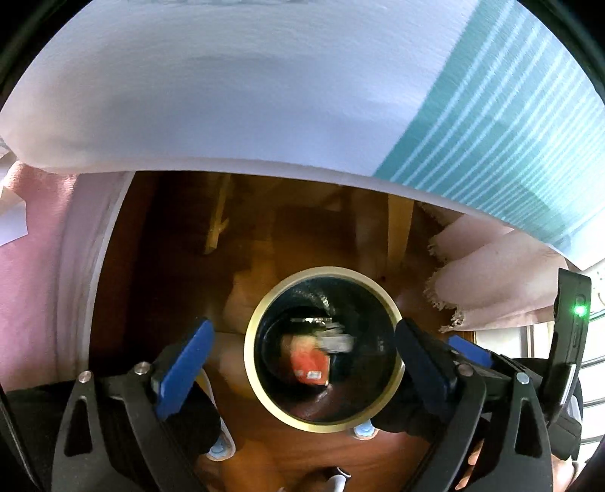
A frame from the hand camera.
Q1. How far from the camera would you say point x=253, y=274 is? Round it.
A1. ~22 inches

Q2. Give the depth of point x=363, y=452 relative to the camera. Round it.
A2. ~17 inches

Q3. how far away is point x=242, y=432 from the camera in this shot
Round it.
A3. ~16 inches

Q4. Camera-to-point x=412, y=274 range? Round it.
A4. ~25 inches

Q5. If I drew a straight line from point x=363, y=452 to point x=412, y=274, how long would it be? Round it.
A5. ~20 inches

Q6. What distance separates point x=425, y=258 from the camera? Round it.
A6. ~26 inches

Q7. Depth reading at point x=342, y=446? Round it.
A7. ~17 inches

Q8. Compute the depth of point x=230, y=248 in camera coordinates. Round it.
A8. ~22 inches

